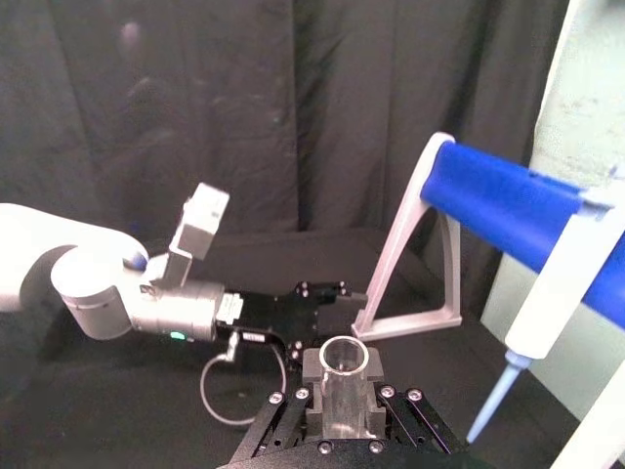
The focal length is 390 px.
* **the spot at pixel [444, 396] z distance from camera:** 45.6 cm
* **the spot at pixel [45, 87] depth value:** 64.2 cm
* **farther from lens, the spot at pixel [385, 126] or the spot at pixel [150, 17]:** The spot at pixel [385, 126]
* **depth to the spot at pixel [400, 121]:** 77.3 cm
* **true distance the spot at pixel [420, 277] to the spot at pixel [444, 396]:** 27.1 cm
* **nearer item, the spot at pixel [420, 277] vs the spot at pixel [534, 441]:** The spot at pixel [534, 441]
